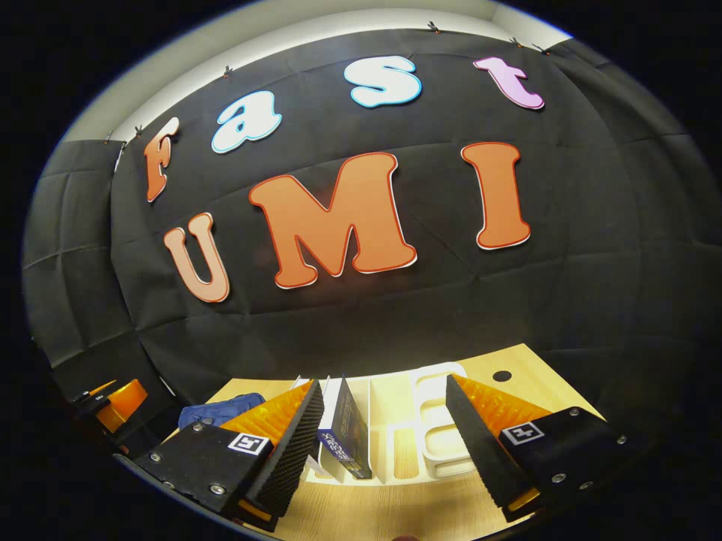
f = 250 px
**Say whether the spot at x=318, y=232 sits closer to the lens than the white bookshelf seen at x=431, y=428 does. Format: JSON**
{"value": false}

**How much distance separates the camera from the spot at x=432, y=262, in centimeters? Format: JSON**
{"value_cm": 56.5}

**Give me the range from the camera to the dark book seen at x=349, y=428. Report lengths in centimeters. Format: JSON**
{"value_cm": 31.8}

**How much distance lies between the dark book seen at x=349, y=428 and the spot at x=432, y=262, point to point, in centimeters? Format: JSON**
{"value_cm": 44.7}

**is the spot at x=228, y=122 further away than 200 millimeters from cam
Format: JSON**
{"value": true}

